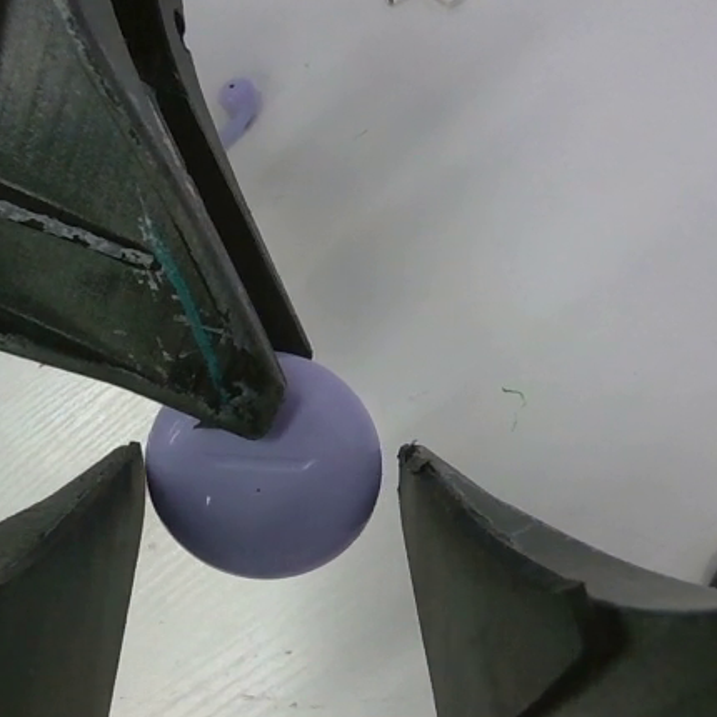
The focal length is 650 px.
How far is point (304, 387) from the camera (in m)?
0.130
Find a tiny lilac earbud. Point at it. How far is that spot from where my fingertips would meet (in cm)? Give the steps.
Where the fingertips would meet: pixel (271, 457), depth ≈ 14.9 cm
Tiny lilac earbud: pixel (240, 99), depth ≈ 27.1 cm
Forward = object depth − fingertip depth = 27.1 − 14.9 = 12.2 cm
Right of the fingertips ≈ -1.4 cm
Down from the fingertips ≈ -13.6 cm
Straight-line distance = √(forward² + right² + down²) = √(12.2² + (-1.4)² + (-13.6)²) = 18.3 cm
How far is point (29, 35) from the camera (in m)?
0.102
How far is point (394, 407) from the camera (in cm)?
26.0
